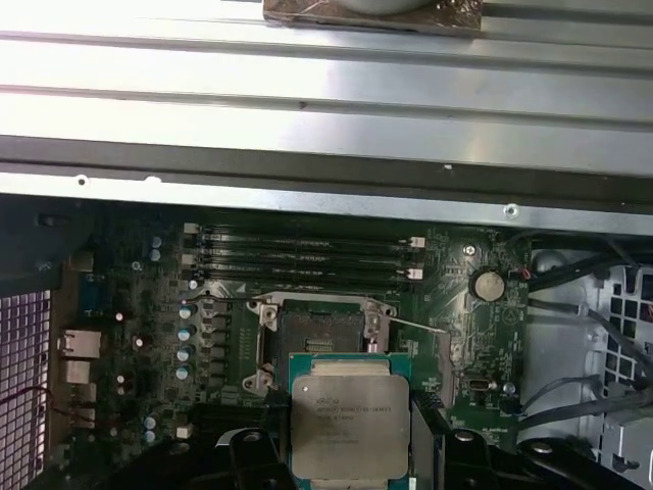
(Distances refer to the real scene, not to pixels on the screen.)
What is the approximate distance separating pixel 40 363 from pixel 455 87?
33.8cm

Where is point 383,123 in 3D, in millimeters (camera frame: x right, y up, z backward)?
(45, 98, -309)

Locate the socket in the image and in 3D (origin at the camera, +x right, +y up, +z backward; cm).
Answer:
(321, 331), at (-0.2, -5.6, -28.2)

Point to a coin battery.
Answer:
(489,285)

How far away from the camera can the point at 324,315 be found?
0.28m

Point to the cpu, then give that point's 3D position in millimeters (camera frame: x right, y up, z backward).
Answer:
(349, 423), at (9, -63, -149)

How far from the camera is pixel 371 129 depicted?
309 mm

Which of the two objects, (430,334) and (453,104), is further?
(453,104)

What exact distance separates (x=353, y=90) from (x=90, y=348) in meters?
0.26

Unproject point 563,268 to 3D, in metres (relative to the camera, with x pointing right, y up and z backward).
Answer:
(0.174, -0.013, -0.292)

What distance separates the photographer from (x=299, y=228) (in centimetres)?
28.2

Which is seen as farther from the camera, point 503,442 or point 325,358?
point 503,442

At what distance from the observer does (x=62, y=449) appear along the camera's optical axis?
0.26 m

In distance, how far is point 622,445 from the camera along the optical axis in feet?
0.67

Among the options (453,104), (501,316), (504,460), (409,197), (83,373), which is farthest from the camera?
(453,104)

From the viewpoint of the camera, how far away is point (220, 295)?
0.28 m

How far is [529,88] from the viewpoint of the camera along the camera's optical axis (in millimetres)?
304

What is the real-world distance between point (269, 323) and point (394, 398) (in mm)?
148

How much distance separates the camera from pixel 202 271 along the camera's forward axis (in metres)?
0.28

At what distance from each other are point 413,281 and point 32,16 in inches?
13.29
